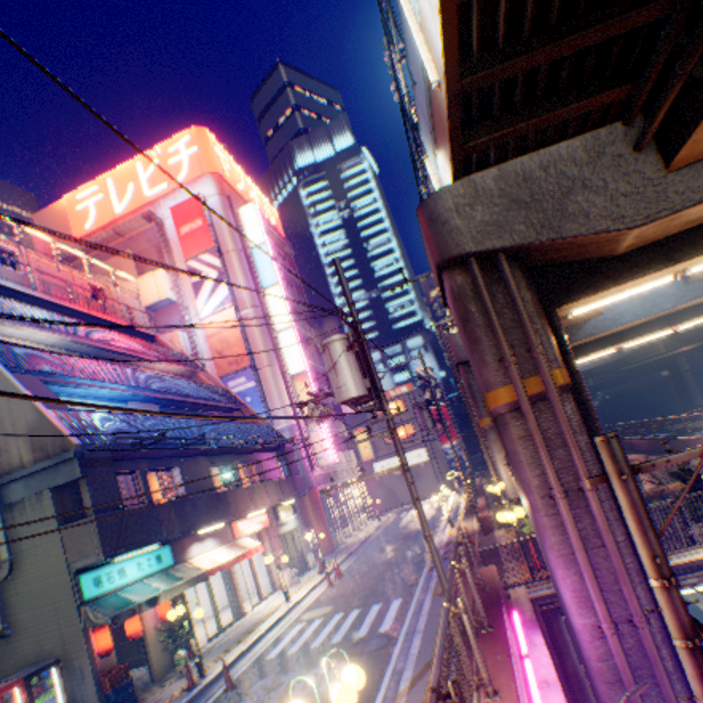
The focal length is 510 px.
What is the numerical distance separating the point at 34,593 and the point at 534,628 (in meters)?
12.9

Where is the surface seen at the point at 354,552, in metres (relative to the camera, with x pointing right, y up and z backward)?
(0.16, -12.83, -31.14)

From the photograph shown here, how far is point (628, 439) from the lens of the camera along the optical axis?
119 feet

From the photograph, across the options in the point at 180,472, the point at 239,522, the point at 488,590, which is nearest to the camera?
the point at 488,590

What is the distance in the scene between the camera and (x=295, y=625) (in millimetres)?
17554

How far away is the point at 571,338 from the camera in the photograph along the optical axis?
2316cm

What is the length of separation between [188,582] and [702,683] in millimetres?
15413

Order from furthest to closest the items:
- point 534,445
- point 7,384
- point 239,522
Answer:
point 239,522 > point 7,384 > point 534,445

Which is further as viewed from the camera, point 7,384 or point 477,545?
point 477,545

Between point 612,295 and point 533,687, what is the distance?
8360 millimetres

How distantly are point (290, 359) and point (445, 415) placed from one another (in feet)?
90.0

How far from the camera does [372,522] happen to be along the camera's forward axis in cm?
4514

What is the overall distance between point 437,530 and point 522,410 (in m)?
22.4

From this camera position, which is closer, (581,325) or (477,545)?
(477,545)

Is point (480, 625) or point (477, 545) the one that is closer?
point (480, 625)

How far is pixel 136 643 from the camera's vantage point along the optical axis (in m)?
17.3

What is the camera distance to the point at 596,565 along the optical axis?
956 cm

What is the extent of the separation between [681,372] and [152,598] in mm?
85708

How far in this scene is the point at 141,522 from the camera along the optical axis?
14.7 metres

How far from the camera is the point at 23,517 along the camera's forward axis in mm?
13477

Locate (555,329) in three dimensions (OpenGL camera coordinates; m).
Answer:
(4.32, 0.40, -11.28)

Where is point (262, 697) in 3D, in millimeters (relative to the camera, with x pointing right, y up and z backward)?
(-2223, -8612, -11647)

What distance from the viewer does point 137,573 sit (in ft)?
49.4
